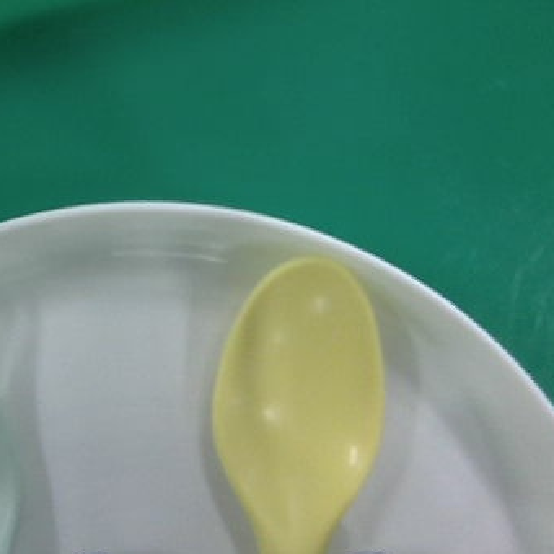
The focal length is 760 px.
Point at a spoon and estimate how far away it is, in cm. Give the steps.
Position in the image: (297, 401)
Edge pixels: (212, 415), (382, 415)
Size in pixels = 382 - 212 = 170 px
True size: about 3.4 cm
Depth = focal length * true size / size in pixels = 760 * 3.4 / 170 = 15.2 cm
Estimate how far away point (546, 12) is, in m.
0.162
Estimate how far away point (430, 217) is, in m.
0.162
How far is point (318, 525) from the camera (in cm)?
14.8
